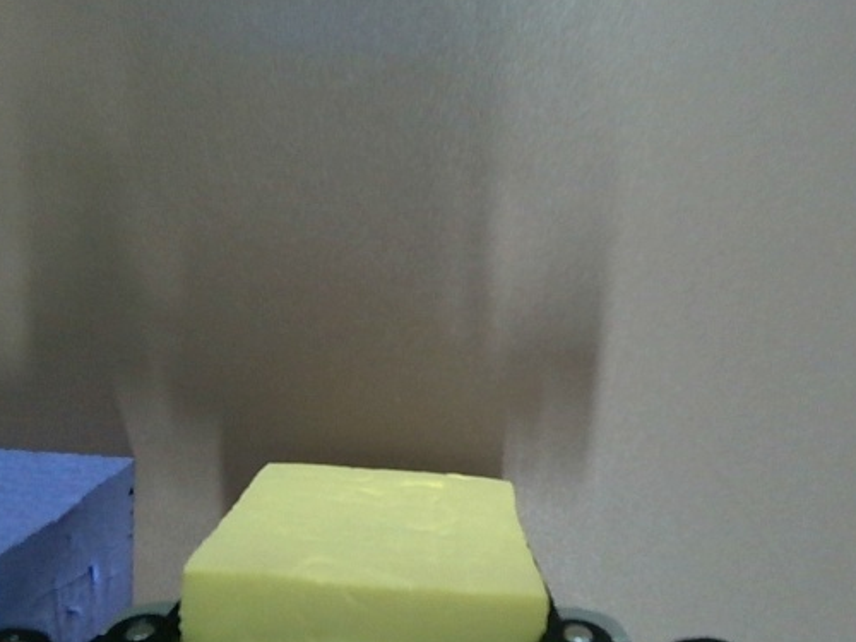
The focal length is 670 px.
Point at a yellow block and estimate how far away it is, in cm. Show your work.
Pixel: (367, 606)
Opposite edges: (182, 604), (548, 604)
Span in the image = 548 - 182 = 366 px
Real span ~ 6.0 cm
Distance from the camera = focal length * real span / span in the image = 670 * 6.0 / 366 = 11.0 cm
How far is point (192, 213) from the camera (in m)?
0.16
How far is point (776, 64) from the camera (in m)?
0.16
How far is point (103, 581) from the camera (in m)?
0.16
